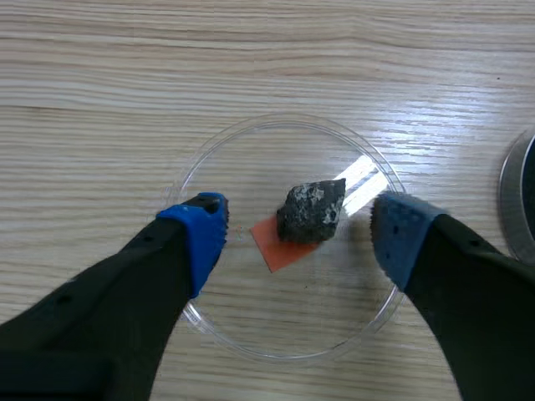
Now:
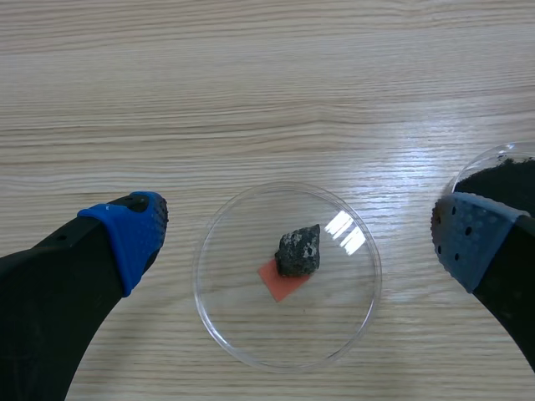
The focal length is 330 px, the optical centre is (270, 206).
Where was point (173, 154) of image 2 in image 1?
[152, 65]
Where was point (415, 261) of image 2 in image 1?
hidden
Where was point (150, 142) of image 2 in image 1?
[122, 46]
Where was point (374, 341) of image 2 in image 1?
[393, 334]
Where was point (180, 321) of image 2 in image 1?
hidden
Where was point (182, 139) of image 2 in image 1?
[166, 47]
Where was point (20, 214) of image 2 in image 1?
out of view
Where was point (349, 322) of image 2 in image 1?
[362, 307]
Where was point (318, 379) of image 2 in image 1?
[316, 375]
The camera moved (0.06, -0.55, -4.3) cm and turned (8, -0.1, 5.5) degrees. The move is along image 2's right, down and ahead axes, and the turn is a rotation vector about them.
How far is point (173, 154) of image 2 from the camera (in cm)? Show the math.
Same point in image 1: (152, 65)
Lens distortion: small
Without the rotation = (152, 65) rotated by (-8, 0.1, -5.5) degrees = (148, 128)
Shift in y = 128 - 154 = -26 px
Pixels from centre = 128 - 206 = -78 px
Depth = (focal length * move down - pixels from centre * move ahead) / shift = (330 * (-0.55) - (-78) * (-4.3)) / (-26) = (-181.5 - 335.4) / (-26) = -516.9 / (-26) = 19.9 cm
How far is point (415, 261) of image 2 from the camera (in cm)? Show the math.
Same point in image 1: hidden, so can't triangulate
Estimated depth: about 16.6 cm
